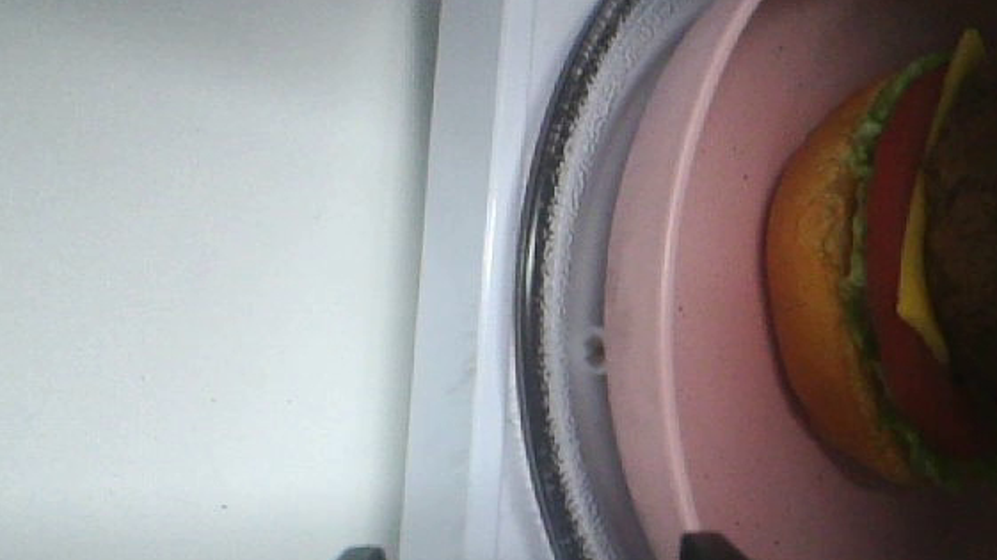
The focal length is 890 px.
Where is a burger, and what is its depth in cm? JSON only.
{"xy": [930, 258], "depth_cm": 19.5}
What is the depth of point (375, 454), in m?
0.226
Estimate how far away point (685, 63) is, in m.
0.183
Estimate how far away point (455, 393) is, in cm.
19.1
